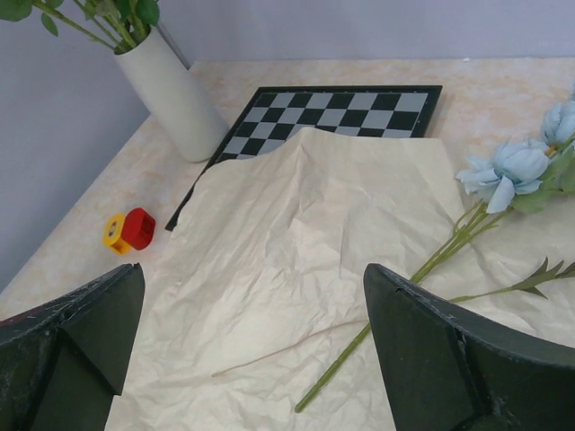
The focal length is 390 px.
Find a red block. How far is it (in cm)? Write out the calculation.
Location: (137, 233)
Opposite edges: (127, 243), (148, 216)
Span in pixels = sqrt((148 - 127)^2 + (243 - 216)^2) = 34 px
True span ≈ 5.3 cm
Depth = focal length * true span / span in pixels = 390 * 5.3 / 34 = 60.8 cm
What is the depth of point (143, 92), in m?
0.58
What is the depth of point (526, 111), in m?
0.47
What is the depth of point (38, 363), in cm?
7.8
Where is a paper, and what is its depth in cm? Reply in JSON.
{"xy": [343, 202], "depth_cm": 45.9}
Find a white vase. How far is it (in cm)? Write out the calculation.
Location: (172, 93)
Opposite edges: (137, 46), (213, 151)
Span in pixels = sqrt((213 - 137)^2 + (151 - 46)^2) = 130 px
True span ≈ 19.8 cm
Depth = focal length * true span / span in pixels = 390 * 19.8 / 130 = 59.4 cm
